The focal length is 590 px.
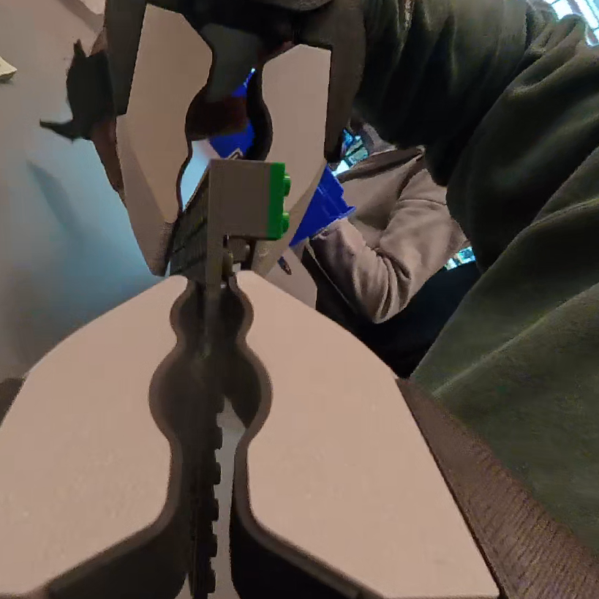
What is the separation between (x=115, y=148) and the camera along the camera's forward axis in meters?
0.229

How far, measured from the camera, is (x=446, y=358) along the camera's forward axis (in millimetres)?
352

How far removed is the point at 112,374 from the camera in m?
0.091

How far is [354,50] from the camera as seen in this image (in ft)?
0.765

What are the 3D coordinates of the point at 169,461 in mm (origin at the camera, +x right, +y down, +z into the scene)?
(-18, 22, 77)

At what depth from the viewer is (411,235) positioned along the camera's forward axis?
102.7 cm

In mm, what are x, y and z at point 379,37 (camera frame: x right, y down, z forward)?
(41, -147, 352)

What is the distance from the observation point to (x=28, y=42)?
41.8 centimetres

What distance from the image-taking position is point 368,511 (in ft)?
0.244

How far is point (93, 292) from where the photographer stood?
0.301m

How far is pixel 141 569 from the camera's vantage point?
6.6 cm
